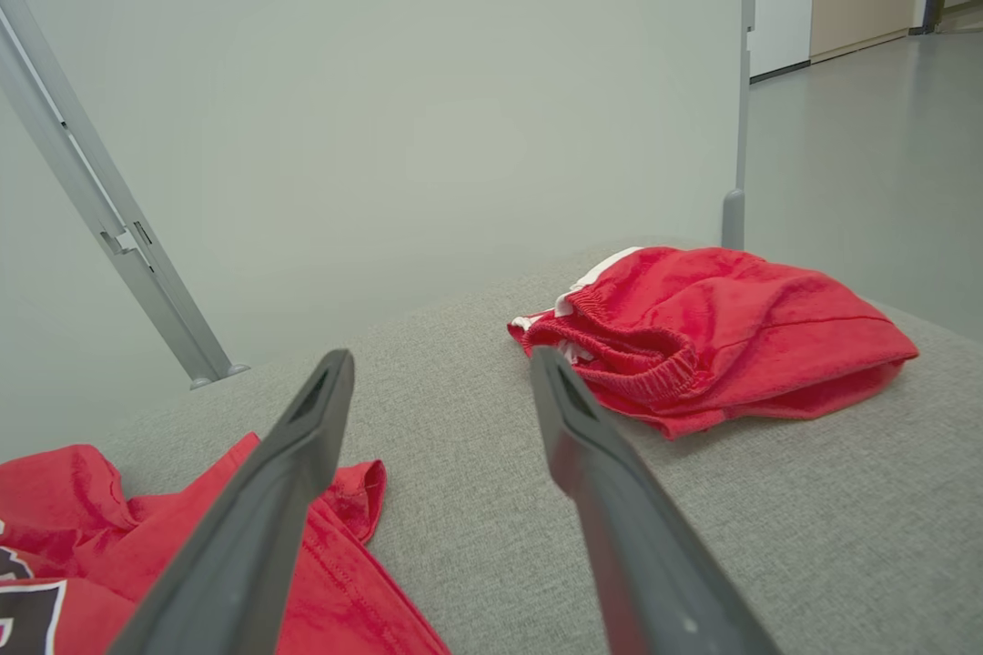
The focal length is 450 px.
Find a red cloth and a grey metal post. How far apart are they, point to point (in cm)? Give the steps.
Red cloth: pixel (699, 362), depth: about 21.9 cm
Grey metal post: pixel (80, 157), depth: about 58.7 cm
Offset across the image: about 64.3 cm
Depth offset = 58.7 - 21.9 = 36.8 cm
Distance = sqrt(offset across the image^2 + depth offset^2) = sqrt(64.3^2 + 36.8^2) = 74.1 cm
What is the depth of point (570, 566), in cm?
19.2
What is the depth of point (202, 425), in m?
0.364
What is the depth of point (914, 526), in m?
0.167
